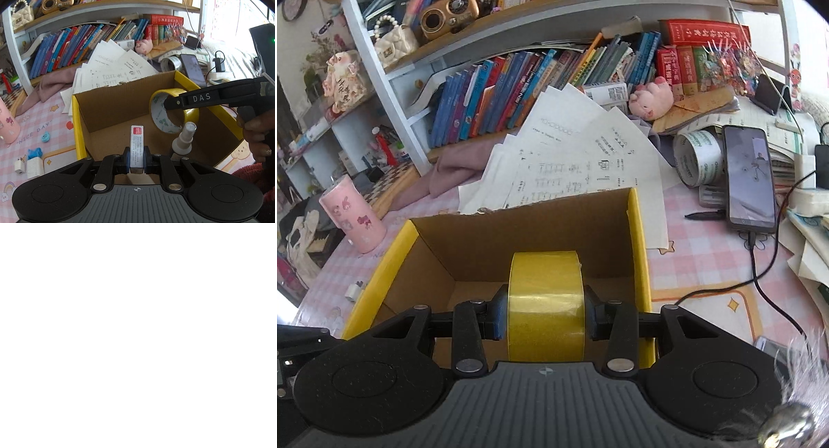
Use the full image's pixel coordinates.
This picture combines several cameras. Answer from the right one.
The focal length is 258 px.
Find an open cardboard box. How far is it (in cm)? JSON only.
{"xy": [518, 241], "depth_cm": 25.4}
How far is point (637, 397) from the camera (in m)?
0.044
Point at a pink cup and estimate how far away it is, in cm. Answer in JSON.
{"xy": [353, 214], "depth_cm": 42.0}
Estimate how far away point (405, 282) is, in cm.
24.4
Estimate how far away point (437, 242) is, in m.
0.276
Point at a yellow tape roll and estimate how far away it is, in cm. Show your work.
Location: (546, 307)
Opposite edges: (507, 306), (584, 306)
Size in pixels = 584 - 507 = 77 px
Physical size ≈ 3.5 cm
Distance from the camera = focal length * physical size / size in pixels = 258 * 3.5 / 77 = 11.7 cm
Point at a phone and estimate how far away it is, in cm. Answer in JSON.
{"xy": [750, 179], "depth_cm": 25.5}
